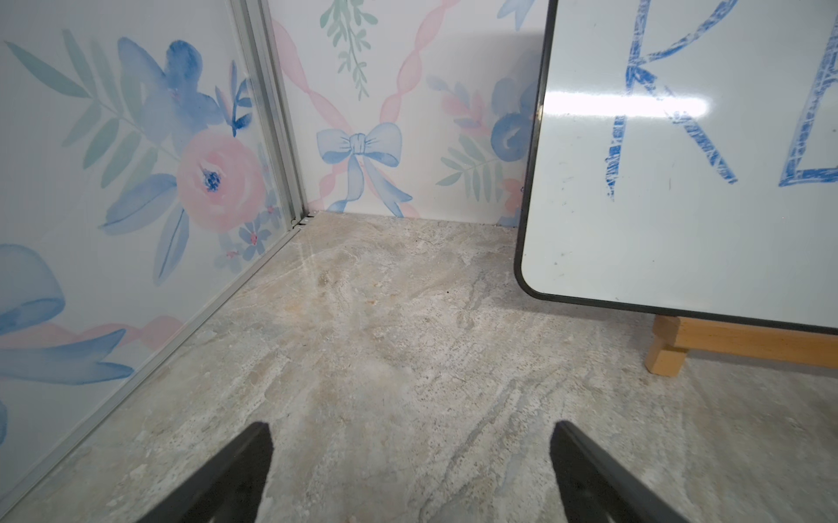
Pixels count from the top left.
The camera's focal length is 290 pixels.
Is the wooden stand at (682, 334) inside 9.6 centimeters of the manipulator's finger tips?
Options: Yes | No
No
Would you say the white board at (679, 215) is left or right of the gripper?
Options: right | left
right
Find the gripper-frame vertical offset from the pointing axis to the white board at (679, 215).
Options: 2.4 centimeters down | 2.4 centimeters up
2.4 centimeters up
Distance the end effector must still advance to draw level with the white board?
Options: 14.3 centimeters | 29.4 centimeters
14.3 centimeters
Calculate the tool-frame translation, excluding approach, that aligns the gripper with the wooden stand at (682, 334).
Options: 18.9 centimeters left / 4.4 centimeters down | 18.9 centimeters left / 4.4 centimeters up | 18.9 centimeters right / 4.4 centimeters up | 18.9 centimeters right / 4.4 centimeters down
18.9 centimeters right / 4.4 centimeters down
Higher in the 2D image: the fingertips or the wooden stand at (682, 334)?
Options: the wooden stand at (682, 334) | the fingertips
the wooden stand at (682, 334)
